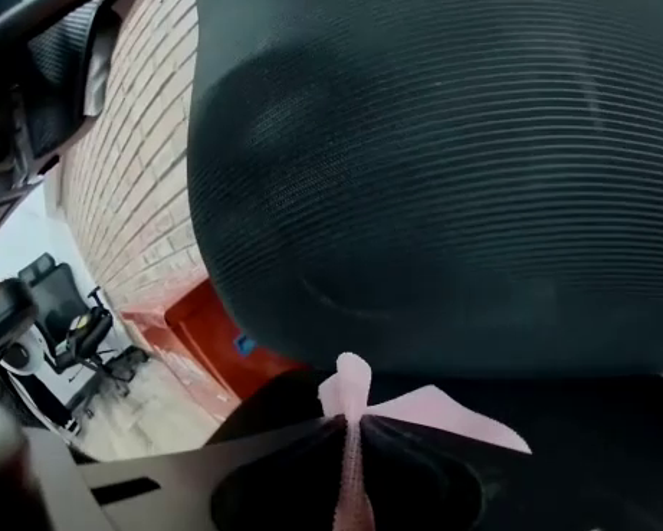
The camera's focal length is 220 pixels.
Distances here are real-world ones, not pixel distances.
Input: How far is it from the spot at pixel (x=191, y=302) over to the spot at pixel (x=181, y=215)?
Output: 33.4 cm
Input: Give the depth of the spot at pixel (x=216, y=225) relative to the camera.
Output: 14.6 cm
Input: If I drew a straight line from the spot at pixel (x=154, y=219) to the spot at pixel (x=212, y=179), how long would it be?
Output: 63.7 cm
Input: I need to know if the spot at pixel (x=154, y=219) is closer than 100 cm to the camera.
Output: yep
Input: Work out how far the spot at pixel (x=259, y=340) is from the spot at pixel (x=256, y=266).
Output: 8.2 cm
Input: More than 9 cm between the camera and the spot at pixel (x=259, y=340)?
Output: yep
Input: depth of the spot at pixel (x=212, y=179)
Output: 13.4 cm
